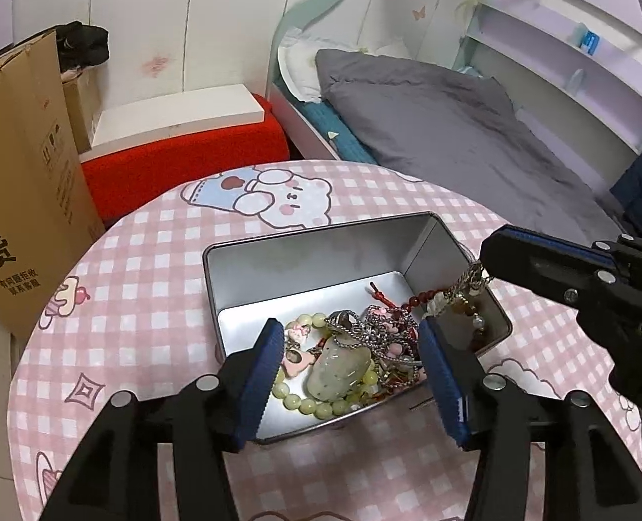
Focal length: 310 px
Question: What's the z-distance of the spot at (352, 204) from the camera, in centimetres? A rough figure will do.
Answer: 27 centimetres

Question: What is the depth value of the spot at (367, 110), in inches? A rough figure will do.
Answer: 34 inches

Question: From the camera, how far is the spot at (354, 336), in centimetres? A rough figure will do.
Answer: 18 centimetres

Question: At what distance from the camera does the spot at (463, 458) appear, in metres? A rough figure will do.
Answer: 0.15 metres

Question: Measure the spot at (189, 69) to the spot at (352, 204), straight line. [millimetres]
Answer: 1140 millimetres

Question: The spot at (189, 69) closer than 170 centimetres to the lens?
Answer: yes

